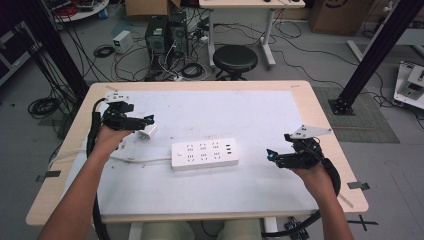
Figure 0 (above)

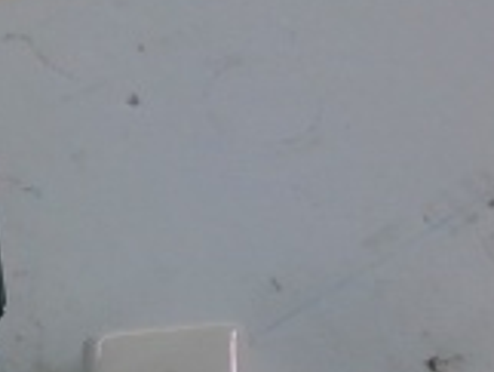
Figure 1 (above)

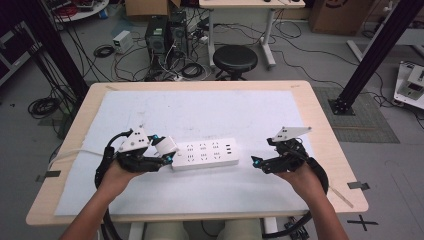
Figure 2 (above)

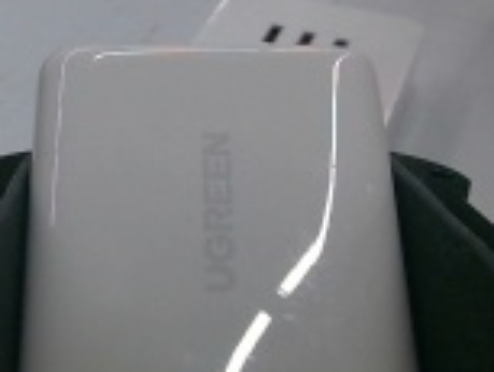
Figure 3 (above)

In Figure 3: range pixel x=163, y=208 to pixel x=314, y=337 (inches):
1
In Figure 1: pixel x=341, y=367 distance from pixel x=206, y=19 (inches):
7
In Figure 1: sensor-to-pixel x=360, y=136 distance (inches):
11
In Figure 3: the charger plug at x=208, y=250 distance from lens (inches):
4
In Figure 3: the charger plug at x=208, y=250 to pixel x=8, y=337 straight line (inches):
1
